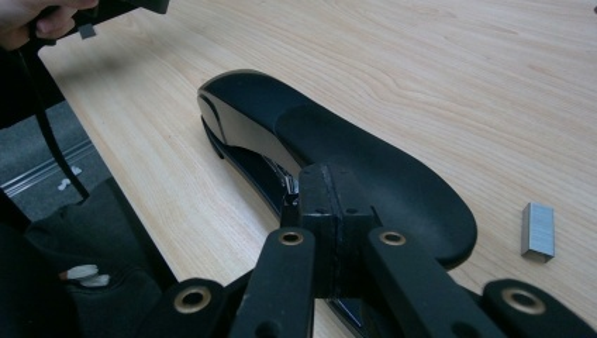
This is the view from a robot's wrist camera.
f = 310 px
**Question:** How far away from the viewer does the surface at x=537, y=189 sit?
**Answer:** ~208mm

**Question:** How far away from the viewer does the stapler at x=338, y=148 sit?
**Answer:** ~147mm

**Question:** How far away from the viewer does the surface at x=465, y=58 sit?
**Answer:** ~314mm

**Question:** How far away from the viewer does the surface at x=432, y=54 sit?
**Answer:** ~325mm

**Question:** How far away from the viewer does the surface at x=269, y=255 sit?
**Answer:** ~65mm

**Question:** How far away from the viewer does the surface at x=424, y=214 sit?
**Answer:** ~103mm

